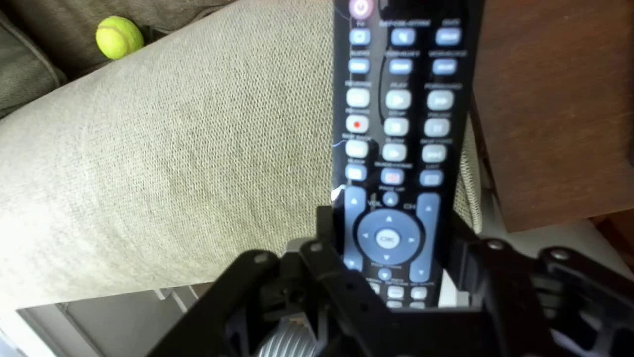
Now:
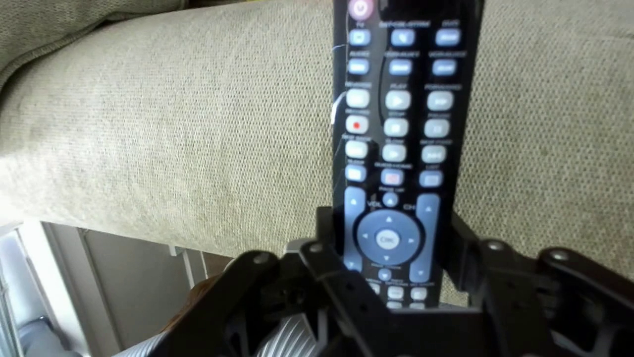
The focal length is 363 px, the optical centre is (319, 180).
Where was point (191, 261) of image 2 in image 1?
[183, 299]
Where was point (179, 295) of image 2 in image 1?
hidden
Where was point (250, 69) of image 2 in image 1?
[100, 135]
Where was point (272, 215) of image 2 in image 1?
[161, 247]
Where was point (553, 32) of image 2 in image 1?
[301, 40]
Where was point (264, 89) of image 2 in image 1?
[114, 149]
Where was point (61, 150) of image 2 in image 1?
out of view
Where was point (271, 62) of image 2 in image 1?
[114, 125]
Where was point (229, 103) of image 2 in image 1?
[92, 168]
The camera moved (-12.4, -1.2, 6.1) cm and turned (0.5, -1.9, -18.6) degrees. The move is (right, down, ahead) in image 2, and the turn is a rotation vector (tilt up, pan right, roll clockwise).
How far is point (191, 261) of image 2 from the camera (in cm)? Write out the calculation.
In image 1: (183, 299)
Lens distortion: small
With the camera's turn undone = (183, 299) rotated by (-0.5, 1.9, 18.6) degrees = (165, 254)
Disparity in x = 165 - 191 = -26 px
Pixels from centre = 165 - 319 = -154 px
Depth = (focal length × move right - pixels from centre × move ahead) / disparity = (363 × (-12.4) - (-154) × 6.1) / (-26) = (-4501.2 - (-939.4)) / (-26) = -3561.8 / (-26) = 137.0 cm
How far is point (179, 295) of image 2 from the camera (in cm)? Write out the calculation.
In image 1: hidden, so can't triangulate
Depth ≈ 137.4 cm
